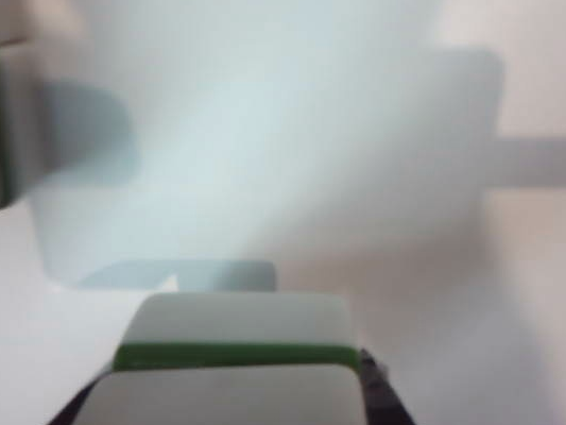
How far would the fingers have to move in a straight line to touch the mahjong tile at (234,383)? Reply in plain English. 2 cm away.
